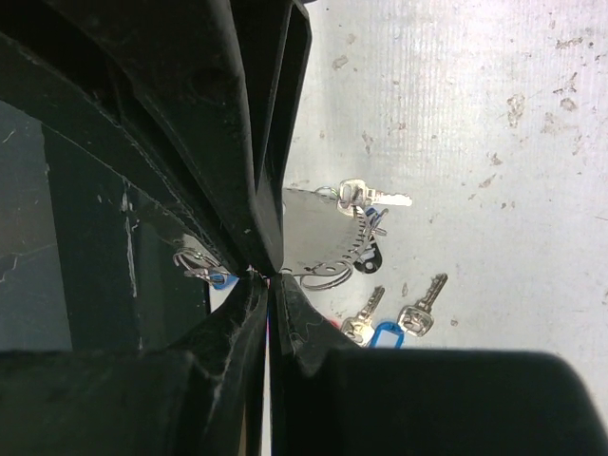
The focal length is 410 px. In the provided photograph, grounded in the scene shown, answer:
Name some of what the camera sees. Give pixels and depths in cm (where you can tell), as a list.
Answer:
- small silver keys [365,318]: 32.9 cm
- thin silvery-grey metal keyring [317,237]

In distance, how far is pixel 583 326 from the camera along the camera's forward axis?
0.31 m

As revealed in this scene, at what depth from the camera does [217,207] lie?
99mm

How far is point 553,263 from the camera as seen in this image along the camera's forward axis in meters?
0.30

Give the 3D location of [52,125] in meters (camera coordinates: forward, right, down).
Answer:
(0.079, -0.050, -0.021)

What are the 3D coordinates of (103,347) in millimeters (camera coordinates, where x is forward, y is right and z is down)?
(362, -183, 109)

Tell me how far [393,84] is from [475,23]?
63 mm

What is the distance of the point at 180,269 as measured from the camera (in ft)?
1.09

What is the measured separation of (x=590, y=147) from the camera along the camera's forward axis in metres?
0.29

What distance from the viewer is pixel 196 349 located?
7.6cm

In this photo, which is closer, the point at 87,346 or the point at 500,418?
the point at 500,418

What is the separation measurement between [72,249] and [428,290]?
298 mm

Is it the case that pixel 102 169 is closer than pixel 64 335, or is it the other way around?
pixel 102 169

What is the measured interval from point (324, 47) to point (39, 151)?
0.25 metres

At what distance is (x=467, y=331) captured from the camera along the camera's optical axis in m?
0.32

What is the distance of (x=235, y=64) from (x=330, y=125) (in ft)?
0.80

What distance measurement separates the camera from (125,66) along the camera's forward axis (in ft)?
0.20

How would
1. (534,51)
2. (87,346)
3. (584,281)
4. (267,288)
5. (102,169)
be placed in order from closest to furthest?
(267,288)
(534,51)
(584,281)
(102,169)
(87,346)
